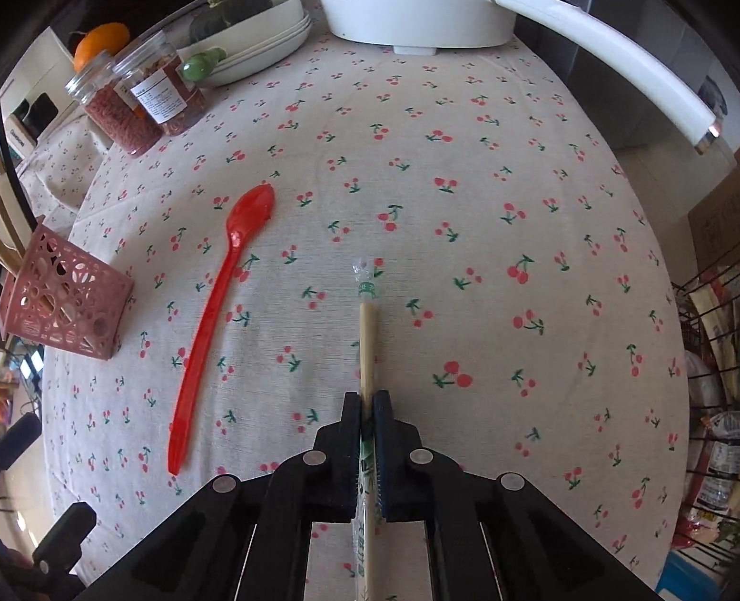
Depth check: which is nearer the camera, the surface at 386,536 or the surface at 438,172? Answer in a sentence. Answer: From the camera's viewpoint, the closer of the surface at 386,536 and the surface at 438,172 is the surface at 386,536.
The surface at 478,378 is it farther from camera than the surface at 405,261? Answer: No.
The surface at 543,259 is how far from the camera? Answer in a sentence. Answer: The surface at 543,259 appears at a camera distance of 137 mm.
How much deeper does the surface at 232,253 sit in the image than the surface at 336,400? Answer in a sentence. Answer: The surface at 232,253 sits deeper in the scene than the surface at 336,400, by 32 mm.
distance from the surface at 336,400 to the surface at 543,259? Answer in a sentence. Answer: The direct distance between the surface at 336,400 and the surface at 543,259 works out to 129 mm.
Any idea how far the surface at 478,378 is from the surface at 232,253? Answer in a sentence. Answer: From the surface at 478,378 to the surface at 232,253 it is 150 mm.
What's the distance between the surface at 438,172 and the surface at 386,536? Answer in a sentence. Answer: The real-world distance between the surface at 438,172 and the surface at 386,536 is approximately 199 mm.
